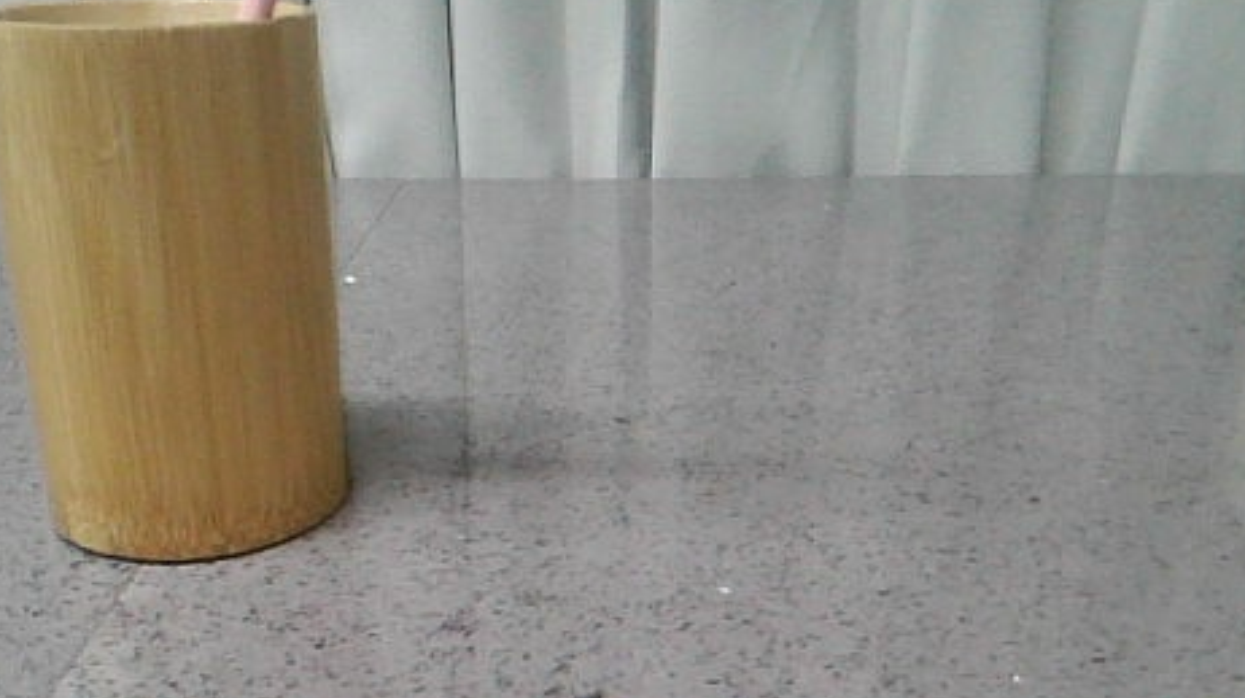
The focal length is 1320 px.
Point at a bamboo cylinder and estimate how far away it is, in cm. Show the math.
Pixel: (152, 125)
Endpoints: (13, 291), (330, 262)
Size in pixels = sqrt((330 - 13)**2 + (291 - 262)**2) = 318 px
Physical size ~ 7.6 cm
Depth = focal length * physical size / size in pixels = 1320 * 7.6 / 318 = 31.5 cm
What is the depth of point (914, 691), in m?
0.284
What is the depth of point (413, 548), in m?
0.347
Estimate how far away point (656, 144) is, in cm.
74.0
